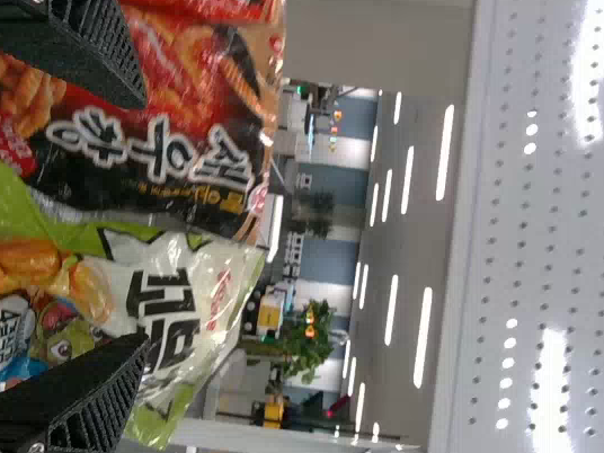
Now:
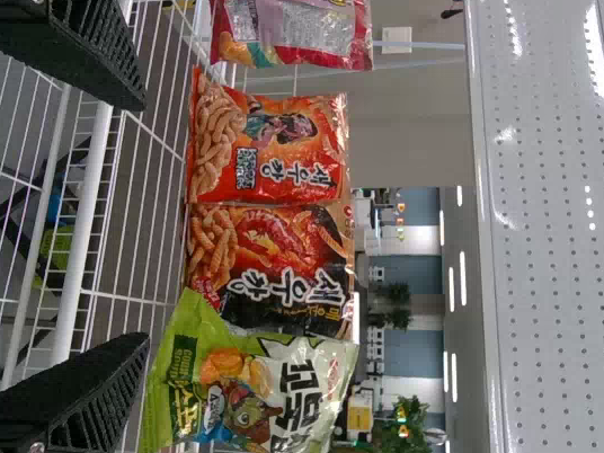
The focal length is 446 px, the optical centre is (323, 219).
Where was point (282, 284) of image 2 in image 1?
[149, 143]
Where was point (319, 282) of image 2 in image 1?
[214, 148]
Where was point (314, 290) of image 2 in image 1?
[205, 160]
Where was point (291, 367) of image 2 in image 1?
[149, 280]
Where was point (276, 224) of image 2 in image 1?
[148, 39]
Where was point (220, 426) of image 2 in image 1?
[25, 358]
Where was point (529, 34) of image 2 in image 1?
out of view
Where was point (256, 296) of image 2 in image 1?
[103, 159]
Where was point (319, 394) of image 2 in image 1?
[195, 323]
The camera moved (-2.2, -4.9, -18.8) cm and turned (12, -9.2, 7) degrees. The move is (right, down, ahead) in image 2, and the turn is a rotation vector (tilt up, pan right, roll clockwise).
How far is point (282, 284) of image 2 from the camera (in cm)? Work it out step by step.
In image 1: (149, 143)
Lens distortion: small
With the camera's turn undone = (149, 143) rotated by (-12, 9.2, -7) degrees = (227, 255)
Shift in x = 227 - 282 = -55 px
Pixels from centre = 227 - 323 = -96 px
Depth = (focal length · move right - pixels from centre · move ahead) / shift = (446 · (-2.2) - (-96) · (-18.8)) / (-55) = (-981.2 - 1804.8) / (-55) = -2786 / (-55) = 50.7 cm
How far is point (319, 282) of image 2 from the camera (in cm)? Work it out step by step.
In image 1: (214, 148)
Lens distortion: small
With the camera's turn undone = (214, 148) rotated by (-12, 9.2, -7) degrees = (286, 252)
Shift in x = 286 - 319 = -33 px
Pixels from centre = 286 - 323 = -37 px
Depth = (focal length · move right - pixels from centre · move ahead) / shift = (446 · (-2.2) - (-37) · (-18.8)) / (-33) = (-981.2 - 695.6) / (-33) = -1676.8 / (-33) = 50.8 cm
